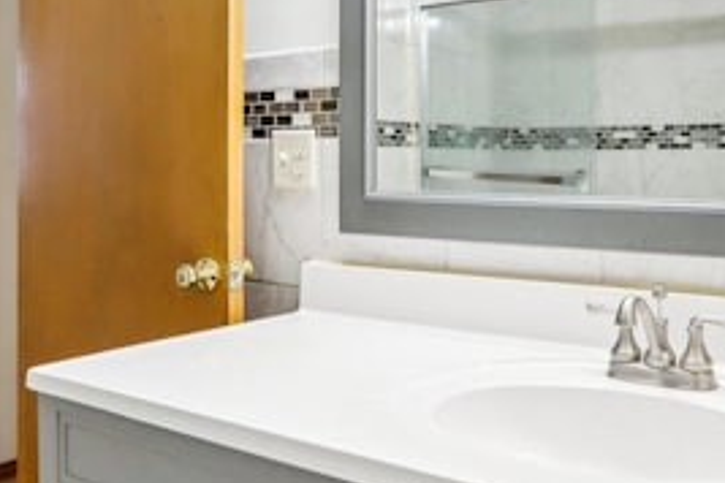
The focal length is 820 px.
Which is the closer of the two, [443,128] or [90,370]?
[90,370]

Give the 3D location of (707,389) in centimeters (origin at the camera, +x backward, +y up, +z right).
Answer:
(-97, -18, 42)

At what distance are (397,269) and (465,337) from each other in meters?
0.21

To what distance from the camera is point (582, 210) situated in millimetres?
1246

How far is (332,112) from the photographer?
1568 mm

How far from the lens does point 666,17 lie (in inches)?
46.5

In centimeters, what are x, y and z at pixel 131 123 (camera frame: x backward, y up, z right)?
(-170, 24, -45)

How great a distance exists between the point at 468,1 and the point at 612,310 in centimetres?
63

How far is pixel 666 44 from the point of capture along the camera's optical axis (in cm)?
119

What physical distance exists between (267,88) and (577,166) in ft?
2.30

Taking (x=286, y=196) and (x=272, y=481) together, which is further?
(x=286, y=196)

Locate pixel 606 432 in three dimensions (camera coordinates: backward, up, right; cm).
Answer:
(-105, -24, 32)

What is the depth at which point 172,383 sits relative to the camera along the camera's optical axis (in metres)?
1.07

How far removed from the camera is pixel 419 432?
86cm

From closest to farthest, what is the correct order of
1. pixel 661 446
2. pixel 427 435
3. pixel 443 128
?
pixel 427 435 → pixel 661 446 → pixel 443 128

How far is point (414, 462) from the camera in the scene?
0.76 meters

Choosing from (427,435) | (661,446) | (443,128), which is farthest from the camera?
(443,128)

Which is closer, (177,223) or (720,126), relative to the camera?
(720,126)

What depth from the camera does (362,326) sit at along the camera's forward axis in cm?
139

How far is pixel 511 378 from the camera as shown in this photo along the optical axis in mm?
1099

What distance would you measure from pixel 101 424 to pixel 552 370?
0.58 m

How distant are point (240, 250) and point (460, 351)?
502 mm

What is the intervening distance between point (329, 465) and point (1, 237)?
2.38 m
